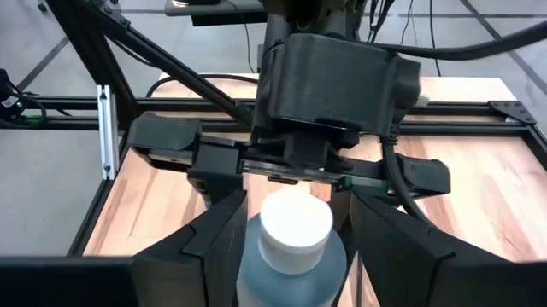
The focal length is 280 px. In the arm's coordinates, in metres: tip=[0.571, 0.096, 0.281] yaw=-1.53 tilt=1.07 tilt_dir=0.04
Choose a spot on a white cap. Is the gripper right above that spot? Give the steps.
White cap: pixel (294, 226)
Where the gripper would land: (301, 202)
Offset right in the image ≈ -0.003 m
Offset up in the image ≈ -0.012 m
Image right, in the arm's axes = (cos(yaw), sin(yaw)) = (cos(-1.53), sin(-1.53)) = (0.041, -0.999)
Image up, in the arm's axes = (-sin(yaw), cos(yaw)) = (0.999, 0.041)
Move = offset right × image right + offset up × image up = -0.003 × (0.041, -0.999) + (-0.012) × (0.999, 0.041) = (-0.012, 0.003) m
Target = tip + move = (0.571, 0.096) + (-0.012, 0.003) = (0.559, 0.099) m
Length of the move = √((-0.012)² + 0.003²) = 0.012 m
Lined up (within 0.02 m)? 0.012 < 0.02, so yes
